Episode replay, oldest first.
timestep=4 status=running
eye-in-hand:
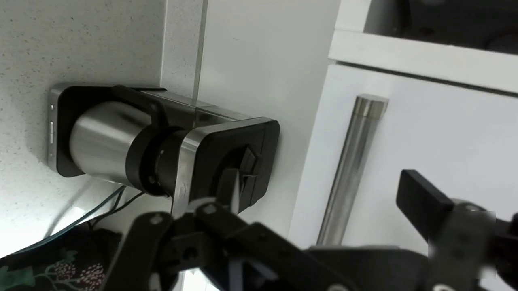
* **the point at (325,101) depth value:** 8.4 in.
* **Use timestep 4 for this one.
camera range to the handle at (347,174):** 7.4 in.
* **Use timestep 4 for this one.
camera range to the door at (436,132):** 7.2 in.
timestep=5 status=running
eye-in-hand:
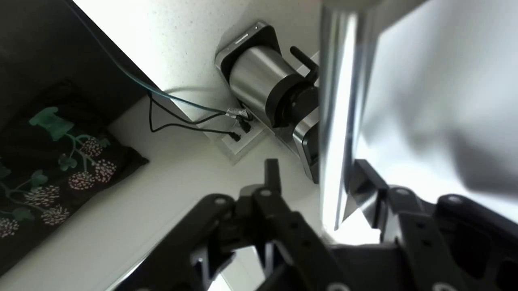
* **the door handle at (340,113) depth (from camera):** 4.0 in.
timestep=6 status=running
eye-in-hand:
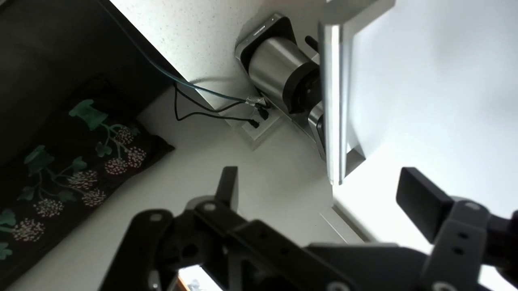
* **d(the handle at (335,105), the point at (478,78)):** 2.7 in.
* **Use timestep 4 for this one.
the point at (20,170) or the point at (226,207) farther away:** The point at (20,170).
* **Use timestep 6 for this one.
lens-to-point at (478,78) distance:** 4.9 in.
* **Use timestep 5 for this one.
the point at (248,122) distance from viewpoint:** 35.9 in.
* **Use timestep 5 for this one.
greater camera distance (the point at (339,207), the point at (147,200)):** The point at (147,200).
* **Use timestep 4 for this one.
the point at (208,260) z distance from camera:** 4.5 in.
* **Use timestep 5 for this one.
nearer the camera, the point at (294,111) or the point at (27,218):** The point at (294,111).
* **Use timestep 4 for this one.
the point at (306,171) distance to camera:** 9.1 in.
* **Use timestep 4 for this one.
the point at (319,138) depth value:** 8.7 in.
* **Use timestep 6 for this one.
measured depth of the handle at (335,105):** 6.8 in.
